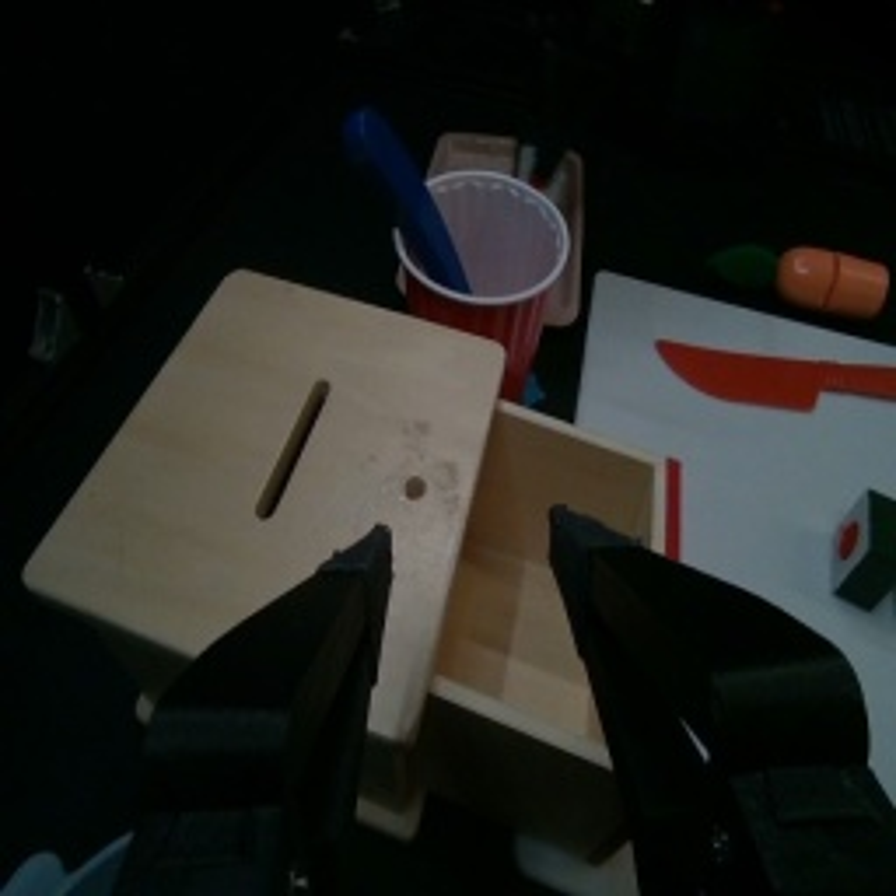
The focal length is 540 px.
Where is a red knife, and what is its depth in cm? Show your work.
Pixel: (792, 383)
Edge pixels: (771, 403), (776, 358)
Span in the image = √((776 - 771)² + (403 - 358)²) = 45 px
True span ≈ 3.1 cm
Depth = focal length · true span / span in the image = 540 · 3.1 / 45 = 37.2 cm
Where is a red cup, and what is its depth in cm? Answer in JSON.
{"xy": [512, 239], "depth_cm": 31.6}
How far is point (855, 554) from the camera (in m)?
0.274
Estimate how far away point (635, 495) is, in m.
0.235
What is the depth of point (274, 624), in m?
0.092
